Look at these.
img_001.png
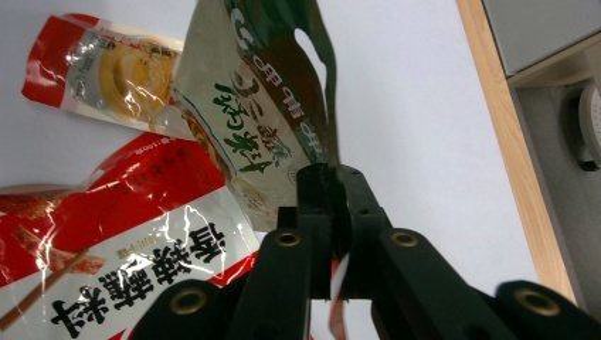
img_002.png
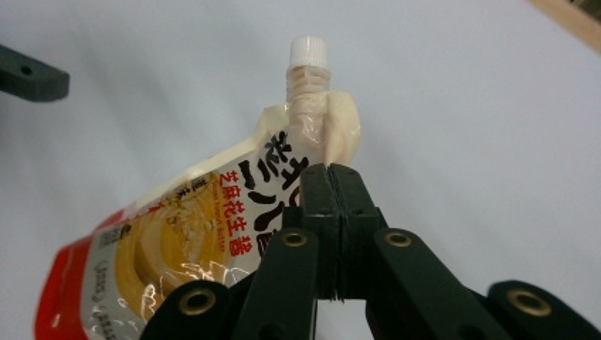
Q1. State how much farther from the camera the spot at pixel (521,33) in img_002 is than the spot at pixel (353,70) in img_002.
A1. 4.2 cm.

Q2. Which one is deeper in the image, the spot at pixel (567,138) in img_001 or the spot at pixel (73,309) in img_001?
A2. The more distant is the spot at pixel (567,138) in img_001.

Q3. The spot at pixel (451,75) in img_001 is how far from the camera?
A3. Roughly 37.8 cm from the viewpoint.

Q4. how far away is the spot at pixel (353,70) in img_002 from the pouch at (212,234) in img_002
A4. Looks like 18.1 cm.

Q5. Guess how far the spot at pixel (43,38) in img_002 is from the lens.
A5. Estimated at 23.5 cm.

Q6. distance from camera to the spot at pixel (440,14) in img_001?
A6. Depth: 39.5 cm.

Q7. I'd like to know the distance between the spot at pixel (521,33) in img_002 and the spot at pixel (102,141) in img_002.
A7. Just about 36.7 cm.

